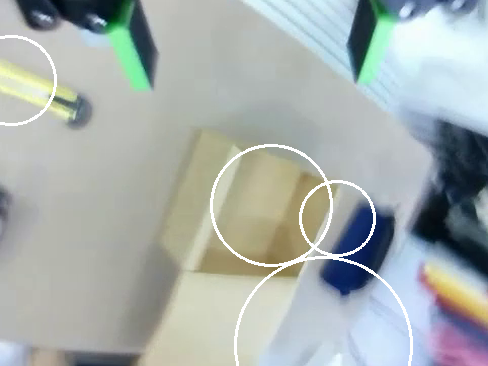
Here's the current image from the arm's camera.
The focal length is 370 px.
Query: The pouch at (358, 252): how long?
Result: 20.4 centimeters
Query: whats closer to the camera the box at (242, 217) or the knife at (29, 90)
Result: The knife
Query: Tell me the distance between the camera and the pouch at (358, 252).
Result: 77.9 centimeters
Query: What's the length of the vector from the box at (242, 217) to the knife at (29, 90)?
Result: 38.4 centimeters
